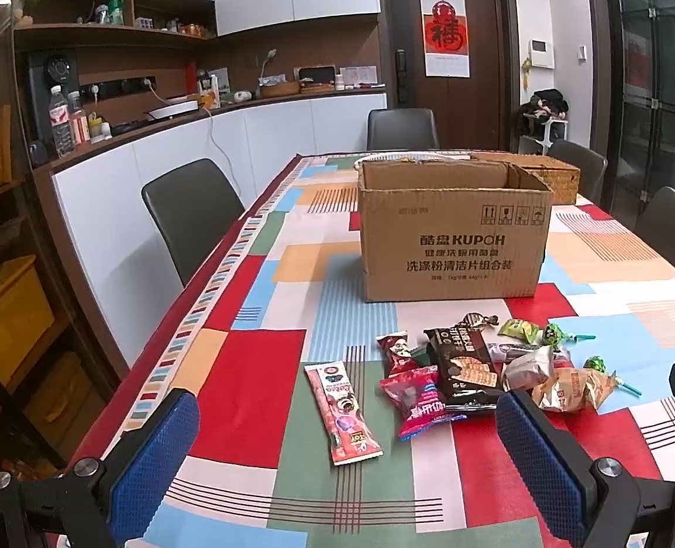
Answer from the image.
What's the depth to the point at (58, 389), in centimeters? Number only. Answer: 84.0
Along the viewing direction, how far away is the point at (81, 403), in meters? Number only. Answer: 0.925
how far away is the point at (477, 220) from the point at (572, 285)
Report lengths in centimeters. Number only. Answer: 20.6
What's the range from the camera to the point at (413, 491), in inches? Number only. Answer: 9.0
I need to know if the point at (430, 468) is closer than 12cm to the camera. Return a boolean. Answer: False
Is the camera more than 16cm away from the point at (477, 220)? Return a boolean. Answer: True
